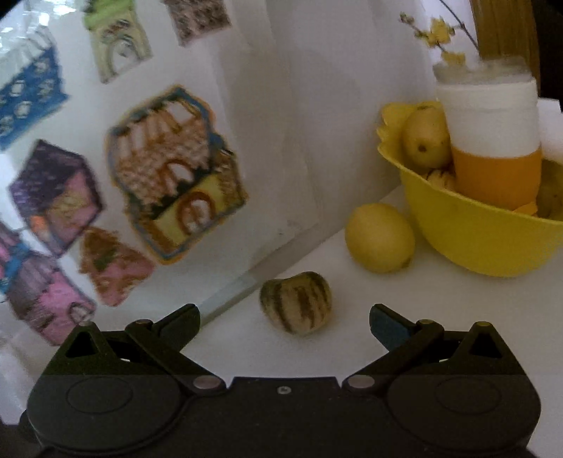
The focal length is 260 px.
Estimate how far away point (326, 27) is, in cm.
15.3
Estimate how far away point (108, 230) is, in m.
0.141
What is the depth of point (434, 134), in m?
0.176
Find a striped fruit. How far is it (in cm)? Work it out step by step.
Position in the image: (295, 302)
Opposite edges: (264, 313), (331, 297)
Size in pixels = sqrt((331 - 264)**2 + (313 - 297)**2) = 69 px
Real size ~ 4.9 cm
Depth = focal length * real size / size in pixels = 260 * 4.9 / 69 = 18.5 cm
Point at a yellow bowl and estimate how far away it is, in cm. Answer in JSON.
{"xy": [474, 246], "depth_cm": 14.5}
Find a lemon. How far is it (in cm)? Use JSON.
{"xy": [380, 237], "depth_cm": 18.8}
